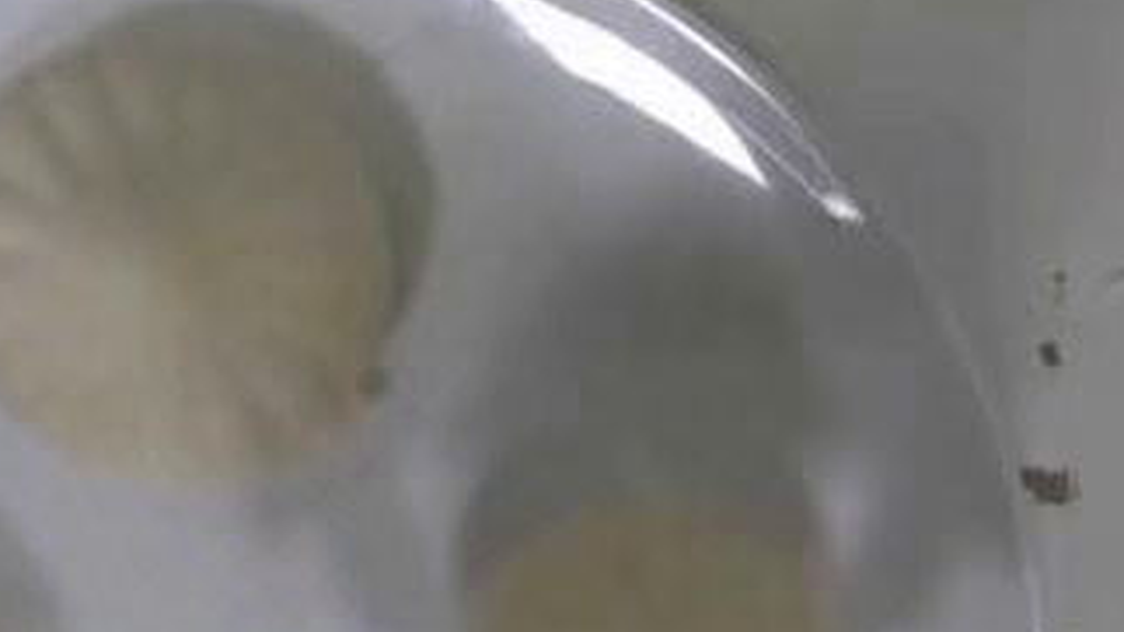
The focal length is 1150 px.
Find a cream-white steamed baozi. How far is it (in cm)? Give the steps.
Position in the image: (165, 256)
Endpoints: (61, 50), (268, 465)
Size in pixels = √((268 − 61)² + (465 − 50)²) = 464 px
True size ≈ 8.6 cm
Depth = focal length × true size / size in pixels = 1150 × 8.6 / 464 = 21.3 cm
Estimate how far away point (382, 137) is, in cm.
22.2
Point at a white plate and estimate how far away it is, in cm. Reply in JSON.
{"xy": [675, 336], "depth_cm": 23.3}
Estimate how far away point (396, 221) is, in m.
0.23
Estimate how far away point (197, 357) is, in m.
0.22
